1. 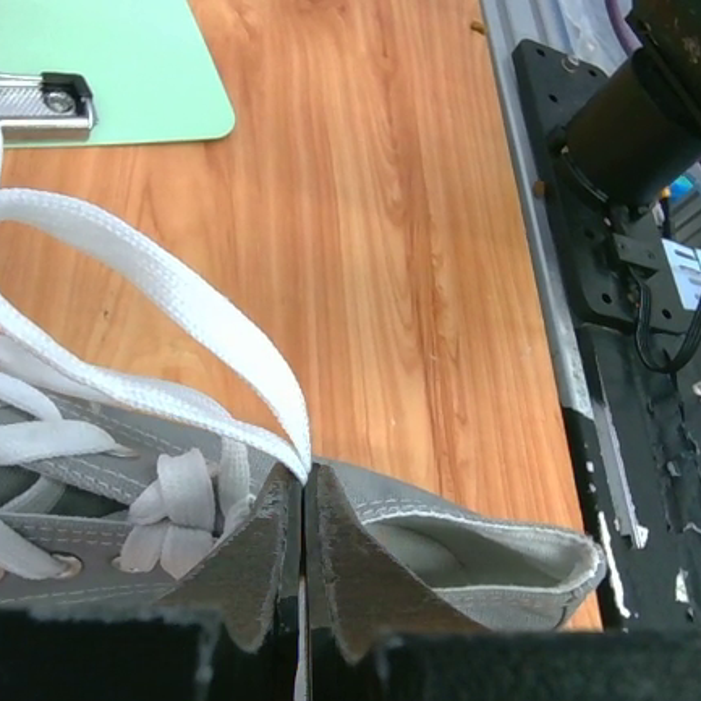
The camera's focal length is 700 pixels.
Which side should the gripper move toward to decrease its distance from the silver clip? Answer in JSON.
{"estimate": "left"}
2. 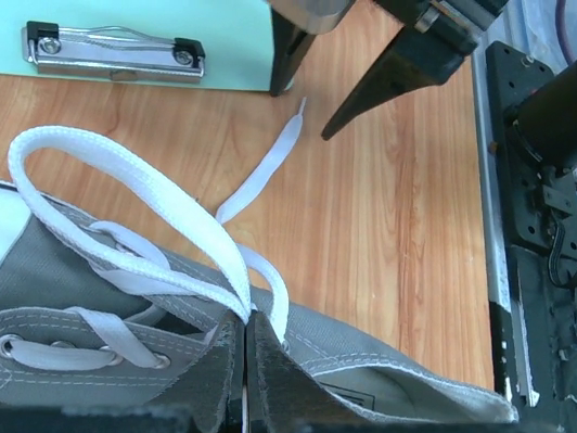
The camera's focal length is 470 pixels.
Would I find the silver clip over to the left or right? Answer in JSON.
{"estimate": "left"}
